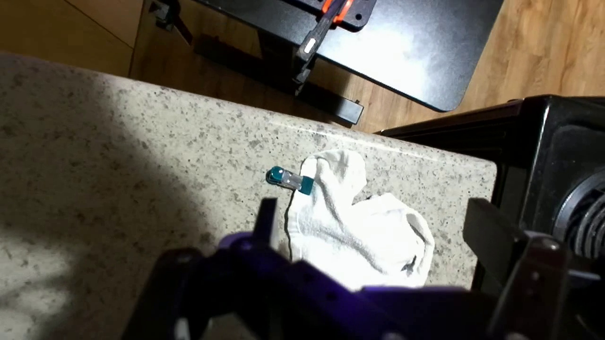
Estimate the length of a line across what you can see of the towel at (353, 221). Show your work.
Physical span ≈ 17.4 cm
Opposite edges: (291, 202), (433, 246)
Span in the image = √((433 − 291)² + (246 − 202)²) = 149 px
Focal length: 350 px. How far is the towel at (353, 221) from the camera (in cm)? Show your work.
Distance = focal length × physical span / span in the image = 350 × 17.4 / 149 = 40.9 cm
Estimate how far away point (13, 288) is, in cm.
40.3
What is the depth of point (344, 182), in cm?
39.7
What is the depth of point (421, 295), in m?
0.093
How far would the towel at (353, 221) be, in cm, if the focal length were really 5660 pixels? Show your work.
Distance = focal length × physical span / span in the image = 5660 × 17.4 / 149 = 661.0 cm
